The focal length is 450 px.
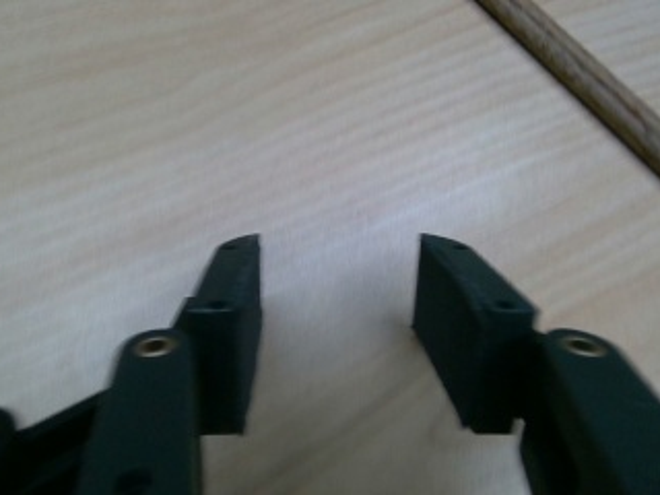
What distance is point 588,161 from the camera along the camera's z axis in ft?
0.477

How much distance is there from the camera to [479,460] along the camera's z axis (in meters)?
0.103

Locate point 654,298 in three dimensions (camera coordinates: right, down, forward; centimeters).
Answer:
(8.6, 1.3, 12.5)

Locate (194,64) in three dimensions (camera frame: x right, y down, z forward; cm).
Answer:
(-4.7, -6.4, 15.2)

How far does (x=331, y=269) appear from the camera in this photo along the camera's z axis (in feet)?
0.397

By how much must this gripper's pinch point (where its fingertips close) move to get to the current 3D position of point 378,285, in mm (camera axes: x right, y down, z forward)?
(12, 3, 6)

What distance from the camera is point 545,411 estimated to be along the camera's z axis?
6.8cm

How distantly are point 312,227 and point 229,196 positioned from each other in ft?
0.085

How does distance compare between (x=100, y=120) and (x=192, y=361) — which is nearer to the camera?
(x=192, y=361)

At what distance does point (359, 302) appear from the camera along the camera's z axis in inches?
4.63

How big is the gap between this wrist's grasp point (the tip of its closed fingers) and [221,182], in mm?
46

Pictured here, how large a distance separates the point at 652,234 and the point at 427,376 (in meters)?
0.081

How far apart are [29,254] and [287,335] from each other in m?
0.074

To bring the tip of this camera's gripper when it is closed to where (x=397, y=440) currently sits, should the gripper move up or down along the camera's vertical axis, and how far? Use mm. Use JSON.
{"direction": "down", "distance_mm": 36}

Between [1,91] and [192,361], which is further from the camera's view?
[1,91]

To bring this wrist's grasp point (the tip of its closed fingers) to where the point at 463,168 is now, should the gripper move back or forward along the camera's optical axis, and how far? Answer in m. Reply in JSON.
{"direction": "forward", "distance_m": 0.027}

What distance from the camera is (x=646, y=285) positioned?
12.7 cm

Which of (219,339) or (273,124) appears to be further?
(273,124)

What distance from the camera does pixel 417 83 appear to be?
0.156m

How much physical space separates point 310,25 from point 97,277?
11.7 cm

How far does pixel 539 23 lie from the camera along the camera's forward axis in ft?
0.541

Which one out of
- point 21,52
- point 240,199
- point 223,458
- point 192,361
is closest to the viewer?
point 192,361

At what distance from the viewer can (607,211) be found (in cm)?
13.7

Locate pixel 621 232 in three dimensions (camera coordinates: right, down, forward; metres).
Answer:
(0.083, -0.004, 0.134)

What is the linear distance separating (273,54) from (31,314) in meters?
0.113

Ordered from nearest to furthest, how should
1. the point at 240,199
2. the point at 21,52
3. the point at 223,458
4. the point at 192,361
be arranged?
the point at 192,361 → the point at 223,458 → the point at 240,199 → the point at 21,52

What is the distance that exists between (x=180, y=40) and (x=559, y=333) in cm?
15.2
